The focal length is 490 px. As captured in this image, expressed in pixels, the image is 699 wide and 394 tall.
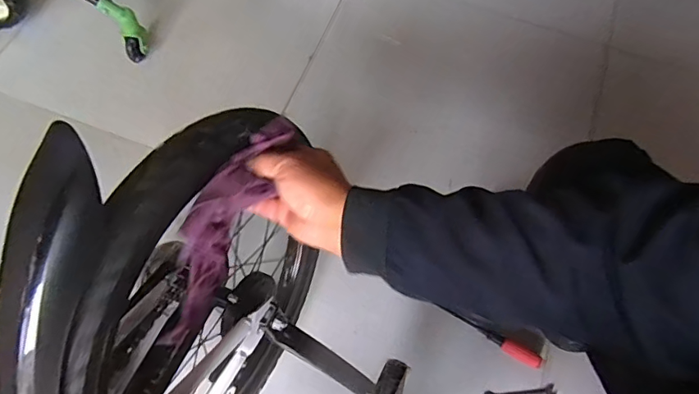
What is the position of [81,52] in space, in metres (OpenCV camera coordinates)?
(-0.544, -0.292, 1.005)

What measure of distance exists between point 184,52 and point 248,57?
14.0cm

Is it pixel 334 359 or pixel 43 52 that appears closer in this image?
pixel 334 359

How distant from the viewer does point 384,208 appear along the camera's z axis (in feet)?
1.367

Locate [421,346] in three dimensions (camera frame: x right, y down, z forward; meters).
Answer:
(0.124, 0.259, 0.855)

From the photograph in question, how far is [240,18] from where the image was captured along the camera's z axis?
1.107 meters

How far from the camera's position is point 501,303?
0.397m

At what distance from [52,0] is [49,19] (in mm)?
40

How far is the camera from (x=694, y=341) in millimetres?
307

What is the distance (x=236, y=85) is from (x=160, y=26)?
7.55 inches

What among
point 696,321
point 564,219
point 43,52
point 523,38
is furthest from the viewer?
point 523,38

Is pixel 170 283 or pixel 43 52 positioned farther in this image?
pixel 43 52

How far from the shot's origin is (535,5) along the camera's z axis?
1.538 metres

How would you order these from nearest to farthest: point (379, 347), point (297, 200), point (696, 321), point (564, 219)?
point (696, 321)
point (564, 219)
point (297, 200)
point (379, 347)

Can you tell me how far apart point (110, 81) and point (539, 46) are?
0.932 m

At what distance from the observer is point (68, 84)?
99.3 cm

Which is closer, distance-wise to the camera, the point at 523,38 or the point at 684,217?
the point at 684,217

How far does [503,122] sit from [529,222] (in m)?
0.700

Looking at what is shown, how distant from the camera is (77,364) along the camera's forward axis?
0.381 m

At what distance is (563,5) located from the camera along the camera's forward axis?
61.16 inches

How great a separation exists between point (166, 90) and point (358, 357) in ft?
2.185

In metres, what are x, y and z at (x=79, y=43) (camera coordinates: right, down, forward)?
(-0.547, -0.312, 1.004)

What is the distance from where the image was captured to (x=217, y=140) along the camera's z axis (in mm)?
465
